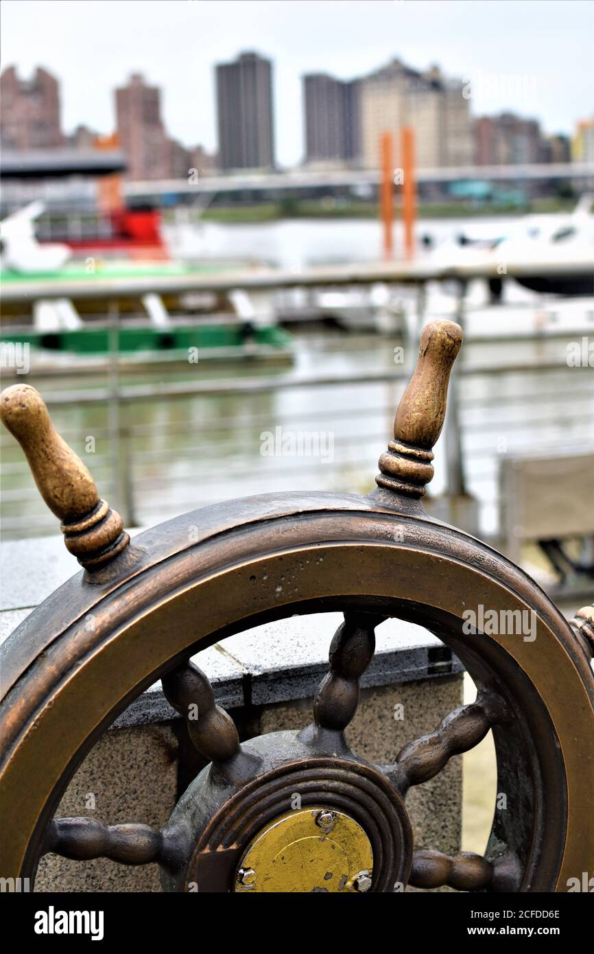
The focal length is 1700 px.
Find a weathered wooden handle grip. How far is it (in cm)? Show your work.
Pixel: (422, 412)
Edges: (398, 492), (446, 322)
Apparent span = √((446 - 398)² + (492 - 322)²) = 177 px
Physical span ≈ 15.9 cm
Depth = focal length · physical span / apparent span = 1700 · 15.9 / 177 = 152.7 cm
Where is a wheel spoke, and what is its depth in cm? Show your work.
Pixel: (344, 672)
Edges: (322, 731), (365, 613)
Apparent span = √((365 - 322)² + (731 - 613)²) = 126 px
Physical span ≈ 11.6 cm
Depth = focal length · physical span / apparent span = 1700 · 11.6 / 126 = 156.5 cm
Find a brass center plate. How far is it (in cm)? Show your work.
Pixel: (307, 855)
Edges: (239, 865), (370, 846)
Apparent span = √((370 - 239)² + (865 - 846)²) = 132 px
Physical span ≈ 12.2 cm
Depth = focal length · physical span / apparent span = 1700 · 12.2 / 132 = 157.1 cm
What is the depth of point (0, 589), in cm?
205.7
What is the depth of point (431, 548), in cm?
152.5
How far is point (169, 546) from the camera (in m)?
1.492
